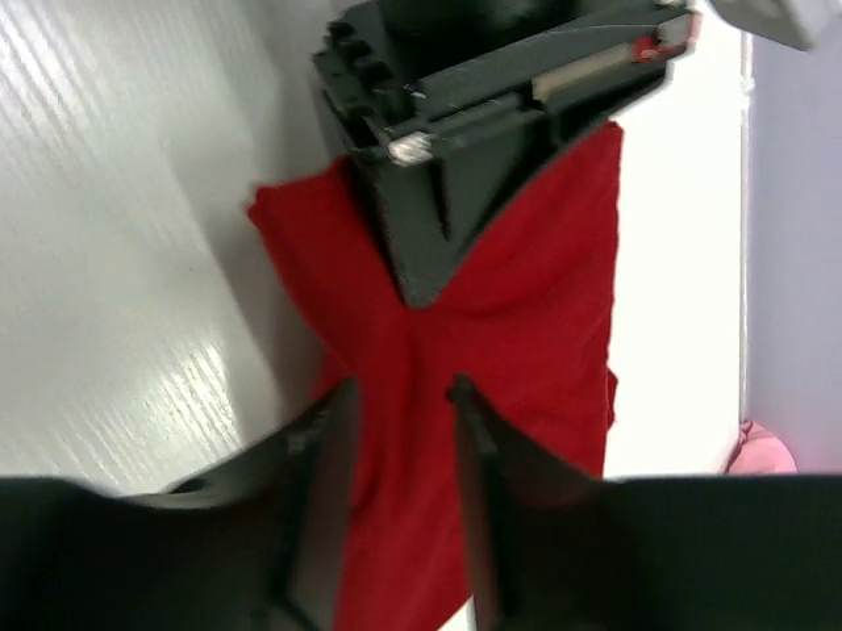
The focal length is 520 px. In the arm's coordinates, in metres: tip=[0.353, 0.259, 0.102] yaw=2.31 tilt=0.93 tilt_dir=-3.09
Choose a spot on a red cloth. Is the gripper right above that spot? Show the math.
Red cloth: at (519, 322)
Spot straight below the gripper: (287, 340)
Offset right in the picture ≈ 0.096 m
Offset up in the picture ≈ -0.001 m
Picture right, in the arm's axes = (cos(yaw), sin(yaw)) = (cos(2.31), sin(2.31)) = (-0.674, 0.739)
Picture up, in the arm's axes = (-sin(yaw), cos(yaw)) = (-0.739, -0.674)
Move = offset right × picture right + offset up × picture up = 0.096 × (-0.674, 0.739) + (-0.001) × (-0.739, -0.674) = (-0.064, 0.072) m
New position = tip + move = (0.353, 0.259) + (-0.064, 0.072) = (0.289, 0.331) m
Length of the move = √((-0.064)² + 0.072²) = 0.096 m
Lined up (within 0.02 m)? 0.096 ≥ 0.02, so no
